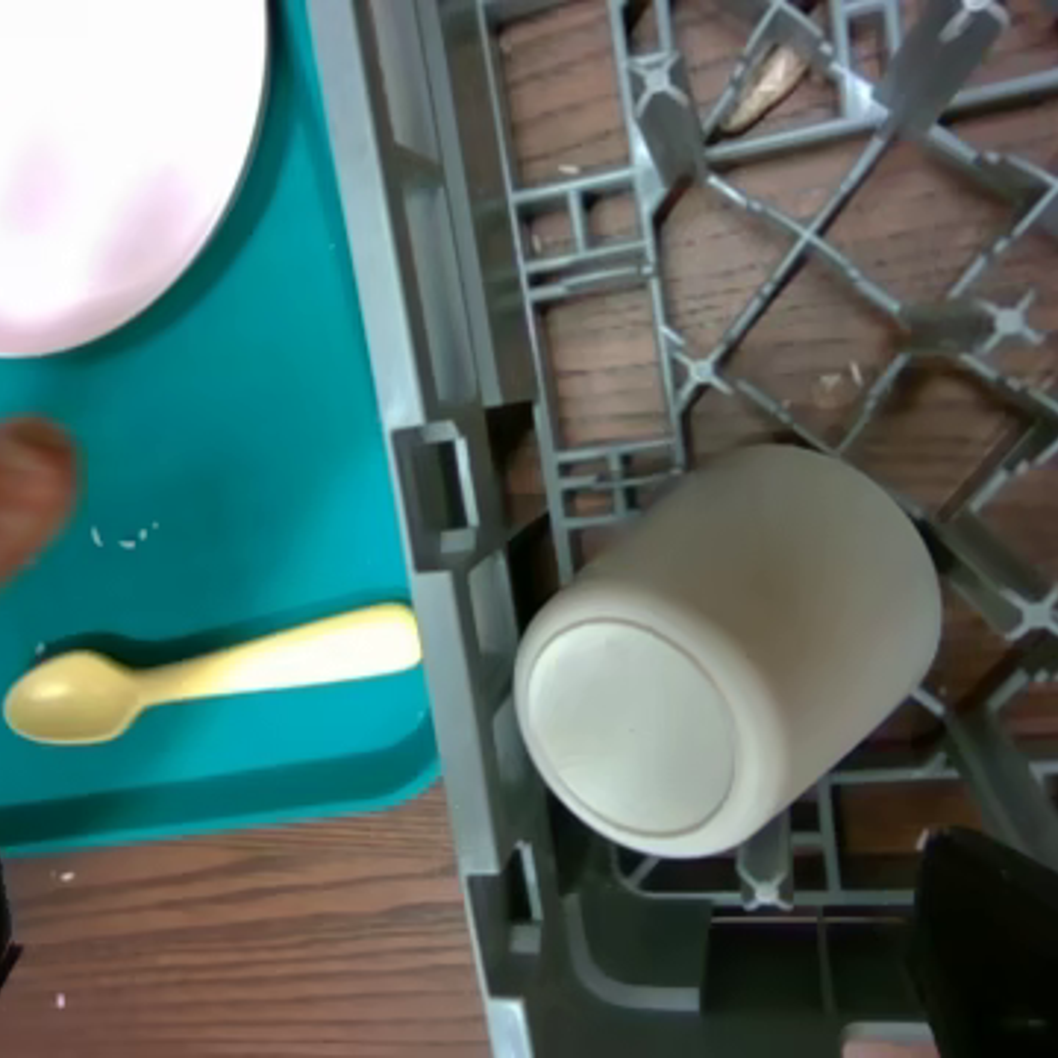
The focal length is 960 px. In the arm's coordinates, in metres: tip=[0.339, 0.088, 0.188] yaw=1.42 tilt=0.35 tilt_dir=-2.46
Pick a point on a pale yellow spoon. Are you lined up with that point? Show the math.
Pale yellow spoon: at (83, 695)
Where the gripper would land: (580, 626)
Error right in the picture ≈ -0.186 m
Error up in the picture ≈ -0.070 m
Picture right, in the arm's axes = (cos(yaw), sin(yaw)) = (cos(1.42), sin(1.42)) = (0.150, 0.989)
Picture up, in the arm's axes = (-sin(yaw), cos(yaw)) = (-0.989, 0.150)
Move = error right × picture right + error up × picture up = -0.186 × (0.150, 0.989) + (-0.070) × (-0.989, 0.150) = (0.041, -0.194) m
New position = tip + move = (0.339, 0.088) + (0.041, -0.194) = (0.380, -0.106) m
Distance to move = √(0.041² + (-0.194)²) = 0.198 m
Lined up (within 0.02 m)? 0.198 ≥ 0.02, so no
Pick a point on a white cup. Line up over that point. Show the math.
White cup: at (730, 648)
Where the gripper would land: (580, 626)
Error right in the picture ≈ 0.027 m
Error up in the picture ≈ 0.001 m
Picture right, in the arm's axes = (cos(yaw), sin(yaw)) = (cos(1.42), sin(1.42)) = (0.150, 0.989)
Picture up, in the arm's axes = (-sin(yaw), cos(yaw)) = (-0.989, 0.150)
Move = error right × picture right + error up × picture up = 0.027 × (0.150, 0.989) + 0.001 × (-0.989, 0.150) = (0.003, 0.027) m
New position = tip + move = (0.339, 0.088) + (0.003, 0.027) = (0.342, 0.115) m
Distance to move = √(0.003² + 0.027²) = 0.027 m
Lined up to begin with (within 0.02 m)? 0.027 ≥ 0.02, so no
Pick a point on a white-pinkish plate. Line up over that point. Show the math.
White-pinkish plate: at (10, 136)
Where the gripper would land: (580, 626)
Error right in the picture ≈ -0.205 m
Error up in the picture ≈ 0.118 m
Picture right, in the arm's axes = (cos(yaw), sin(yaw)) = (cos(1.42), sin(1.42)) = (0.150, 0.989)
Picture up, in the arm's axes = (-sin(yaw), cos(yaw)) = (-0.989, 0.150)
Move = error right × picture right + error up × picture up = -0.205 × (0.150, 0.989) + 0.118 × (-0.989, 0.150) = (-0.147, -0.185) m
New position = tip + move = (0.339, 0.088) + (-0.147, -0.185) = (0.192, -0.097) m
Distance to move = √((-0.147)² + (-0.185)²) = 0.236 m
Lined up to begin with (within 0.02 m)? 0.236 ≥ 0.02, so no
